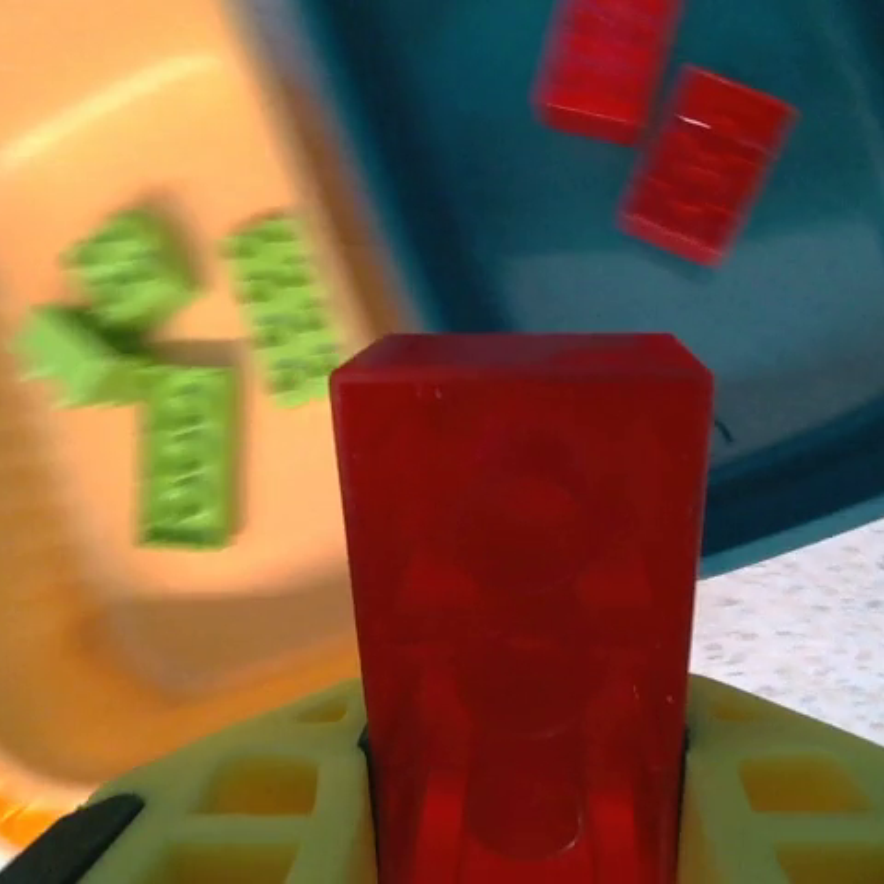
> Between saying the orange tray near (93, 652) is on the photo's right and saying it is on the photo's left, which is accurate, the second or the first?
the second
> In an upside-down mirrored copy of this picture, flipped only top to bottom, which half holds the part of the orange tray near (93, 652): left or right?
left
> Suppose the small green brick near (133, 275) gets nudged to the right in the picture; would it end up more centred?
yes
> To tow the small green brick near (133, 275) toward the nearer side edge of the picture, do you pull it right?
no
